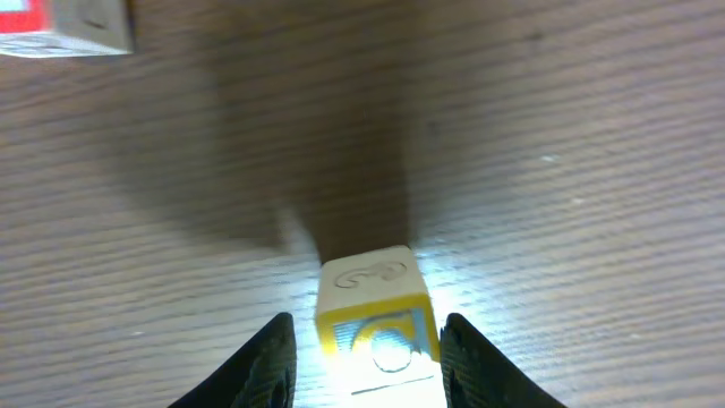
Input: How far are the tips of the gripper jaws from the red-faced cube at (x=62, y=26) in mm?
Output: about 96 millimeters
Input: I want to know the distance between the gripper fingertips and the yellow cube at (x=377, y=329). (in mm)
Output: about 8 millimeters
